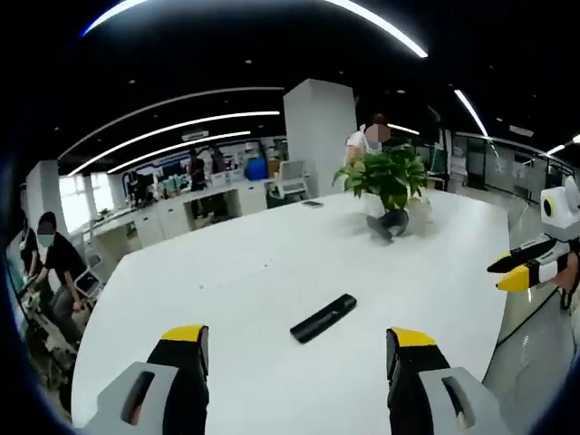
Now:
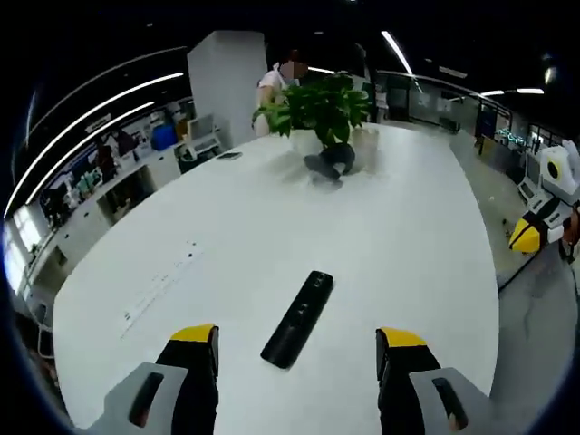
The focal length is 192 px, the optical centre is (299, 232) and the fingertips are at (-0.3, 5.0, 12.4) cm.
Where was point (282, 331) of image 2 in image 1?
[311, 322]
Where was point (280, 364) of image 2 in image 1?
[300, 339]
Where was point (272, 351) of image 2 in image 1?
[299, 330]
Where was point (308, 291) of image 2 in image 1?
[337, 304]
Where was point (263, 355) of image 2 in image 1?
[291, 330]
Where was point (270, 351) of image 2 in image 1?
[297, 330]
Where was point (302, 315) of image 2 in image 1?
[329, 316]
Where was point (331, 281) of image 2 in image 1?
[355, 303]
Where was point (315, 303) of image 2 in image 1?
[340, 312]
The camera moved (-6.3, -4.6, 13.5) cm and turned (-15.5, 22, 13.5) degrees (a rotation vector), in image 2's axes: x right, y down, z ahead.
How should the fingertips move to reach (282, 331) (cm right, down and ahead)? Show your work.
Same point in image 1: (311, 322)
Lens distortion: small
With the camera's turn undone = (311, 322) rotated by (15.5, -22, -13.5) degrees = (252, 270)
Shift in y = 270 - 331 = -61 px
Pixels from centre = 270 - 232 = 38 px
Depth = (focal length * move down - pixels from centre * move ahead) / shift = (192 * (-4.6) - 38 * 13.5) / (-61) = (-883.2 - 513) / (-61) = -1396.2 / (-61) = 22.9 cm
Right of the camera ≈ -2.3 cm
Down from the camera ≈ 13.0 cm
From the fingertips = (right, down, depth) - fingertips = (-2.3, 13.0, 22.9) - (-0.3, 5.0, 12.4) = (-2.0, 8.0, 10.5) cm
Would the fingertips close on that exact spot? no
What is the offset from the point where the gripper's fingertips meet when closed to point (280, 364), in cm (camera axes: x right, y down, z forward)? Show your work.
Same point in image 1: (300, 339)
Lens distortion: too large to triangulate
Estimated depth ≈ 18.9 cm
Right of the camera ≈ -2.3 cm
Down from the camera ≈ 15.8 cm
From the fingertips = (right, down, depth) - fingertips = (-2.3, 15.8, 18.9) - (-0.3, 5.0, 12.4) = (-2.0, 10.8, 6.5) cm
Would the fingertips close on that exact spot? no
